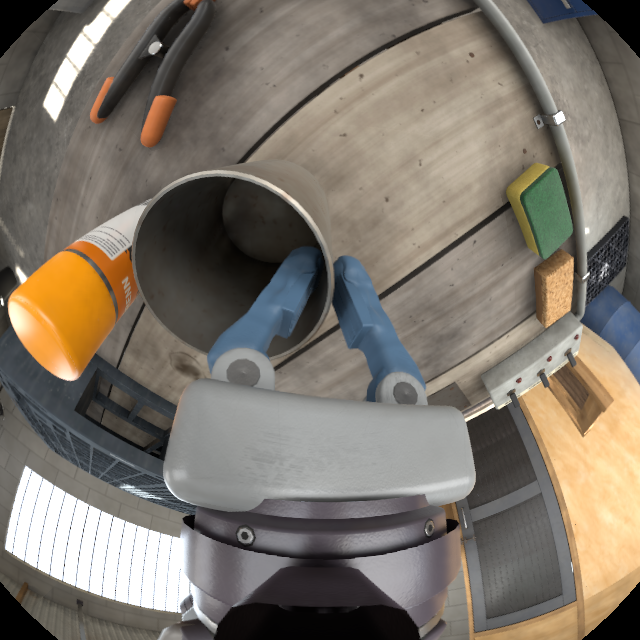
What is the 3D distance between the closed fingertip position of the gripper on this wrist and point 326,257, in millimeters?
39

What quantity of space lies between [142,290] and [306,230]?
127 mm

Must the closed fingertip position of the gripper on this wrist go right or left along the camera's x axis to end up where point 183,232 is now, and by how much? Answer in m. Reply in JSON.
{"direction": "left", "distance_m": 0.079}

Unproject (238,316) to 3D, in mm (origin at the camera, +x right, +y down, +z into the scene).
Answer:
(-47, -2, 140)

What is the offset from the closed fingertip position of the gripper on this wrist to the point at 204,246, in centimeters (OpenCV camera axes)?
(-7.9, -2.4, 2.8)

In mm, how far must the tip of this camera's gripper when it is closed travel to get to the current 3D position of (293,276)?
27

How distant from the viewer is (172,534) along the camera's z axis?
1766 millimetres

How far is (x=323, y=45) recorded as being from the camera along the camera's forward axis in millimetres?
112

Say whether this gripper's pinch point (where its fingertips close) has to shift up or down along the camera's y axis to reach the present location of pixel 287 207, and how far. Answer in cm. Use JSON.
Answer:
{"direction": "up", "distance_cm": 5.8}

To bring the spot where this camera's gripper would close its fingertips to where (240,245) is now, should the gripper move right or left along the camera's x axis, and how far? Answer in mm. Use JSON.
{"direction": "left", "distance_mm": 67}

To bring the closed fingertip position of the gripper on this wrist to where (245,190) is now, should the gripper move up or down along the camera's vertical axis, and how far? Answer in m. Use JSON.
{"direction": "up", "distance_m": 0.071}

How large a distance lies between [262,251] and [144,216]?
0.412ft

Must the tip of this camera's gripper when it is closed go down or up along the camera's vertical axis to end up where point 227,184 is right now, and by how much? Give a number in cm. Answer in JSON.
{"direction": "up", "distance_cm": 7.1}

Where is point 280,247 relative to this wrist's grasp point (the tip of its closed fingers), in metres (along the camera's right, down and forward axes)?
(-0.034, -0.033, 0.071)

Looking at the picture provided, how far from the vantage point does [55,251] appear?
200 millimetres

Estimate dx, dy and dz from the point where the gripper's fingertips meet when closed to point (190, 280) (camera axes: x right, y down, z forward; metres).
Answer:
(-0.077, 0.002, 0.009)

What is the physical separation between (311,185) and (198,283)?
85 millimetres

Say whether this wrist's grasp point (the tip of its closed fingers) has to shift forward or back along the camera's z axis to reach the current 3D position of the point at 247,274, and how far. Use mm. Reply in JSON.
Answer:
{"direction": "forward", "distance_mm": 56}

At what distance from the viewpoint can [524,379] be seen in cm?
33.0

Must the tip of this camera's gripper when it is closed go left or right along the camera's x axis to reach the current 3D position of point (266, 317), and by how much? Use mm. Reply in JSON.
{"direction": "left", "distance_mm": 20}
